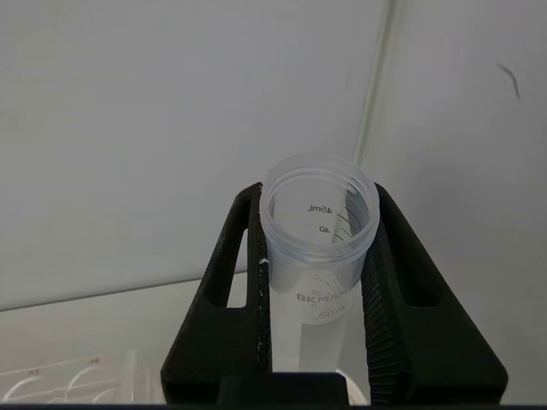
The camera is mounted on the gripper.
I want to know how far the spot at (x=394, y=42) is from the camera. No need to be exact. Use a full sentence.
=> The spot at (x=394, y=42) sits 240 mm from the camera.
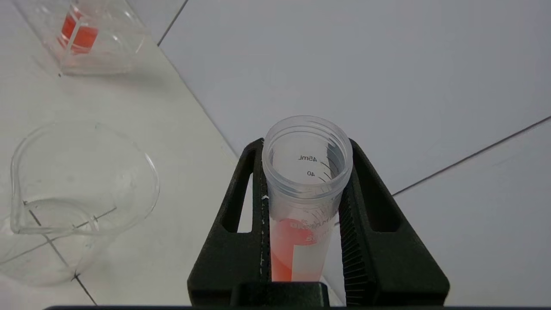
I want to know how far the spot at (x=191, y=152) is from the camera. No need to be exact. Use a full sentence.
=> The spot at (x=191, y=152) sits 384 mm from the camera.
